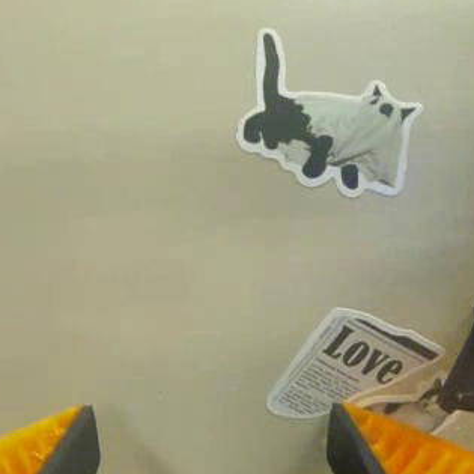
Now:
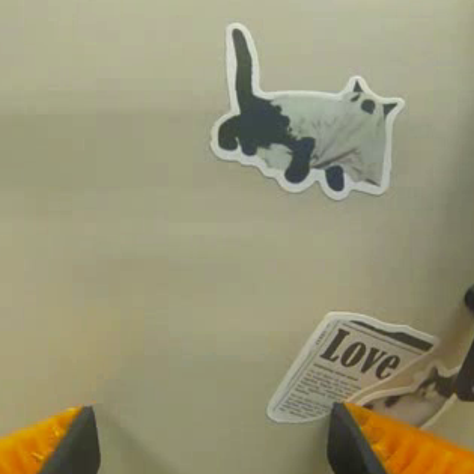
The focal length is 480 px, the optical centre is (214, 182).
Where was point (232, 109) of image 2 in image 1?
[258, 105]
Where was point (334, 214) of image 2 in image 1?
[347, 211]
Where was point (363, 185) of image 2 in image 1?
[376, 185]
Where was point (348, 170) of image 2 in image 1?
[363, 170]
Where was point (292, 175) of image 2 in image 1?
[309, 170]
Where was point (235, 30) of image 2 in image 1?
[266, 34]
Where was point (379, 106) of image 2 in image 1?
[397, 110]
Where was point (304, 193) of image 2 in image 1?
[319, 188]
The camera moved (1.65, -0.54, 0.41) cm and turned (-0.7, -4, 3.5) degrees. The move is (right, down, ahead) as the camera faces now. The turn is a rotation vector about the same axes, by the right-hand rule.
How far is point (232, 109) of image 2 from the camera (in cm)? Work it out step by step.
Match in image 1: (258, 105)
Lens distortion: too large to triangulate
Depth ≈ 13.7 cm
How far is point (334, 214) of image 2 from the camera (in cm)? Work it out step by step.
Match in image 1: (347, 211)
Lens distortion: too large to triangulate
Depth ≈ 14.1 cm
